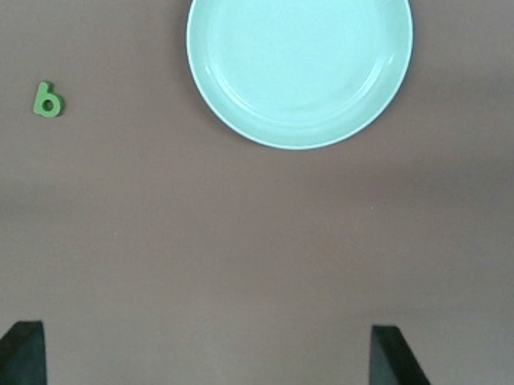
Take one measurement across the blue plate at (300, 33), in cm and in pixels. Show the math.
Physical size ≈ 19.8 cm
Edges: (187, 36), (411, 36)
Size in pixels = 411 − 187 = 224 px
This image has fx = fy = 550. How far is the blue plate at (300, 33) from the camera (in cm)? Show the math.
Depth = focal length × physical size ÷ size in pixels = 550 × 19.8 ÷ 224 = 48.6 cm
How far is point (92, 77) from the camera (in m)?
0.520
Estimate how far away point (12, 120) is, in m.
0.532
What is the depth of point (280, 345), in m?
0.610
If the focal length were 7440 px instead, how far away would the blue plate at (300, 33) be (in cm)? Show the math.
Depth = focal length × physical size ÷ size in pixels = 7440 × 19.8 ÷ 224 = 657.6 cm
